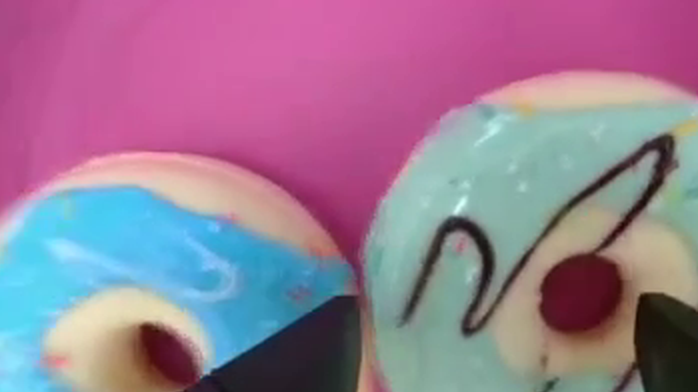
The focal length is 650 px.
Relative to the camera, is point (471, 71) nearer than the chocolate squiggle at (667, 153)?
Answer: no
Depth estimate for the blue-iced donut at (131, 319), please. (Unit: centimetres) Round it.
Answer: 13 centimetres
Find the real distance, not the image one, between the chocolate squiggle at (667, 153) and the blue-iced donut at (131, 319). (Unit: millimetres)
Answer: 100 millimetres
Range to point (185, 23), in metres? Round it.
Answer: 0.14 metres
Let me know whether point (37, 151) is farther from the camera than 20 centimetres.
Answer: no
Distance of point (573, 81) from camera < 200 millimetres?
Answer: yes
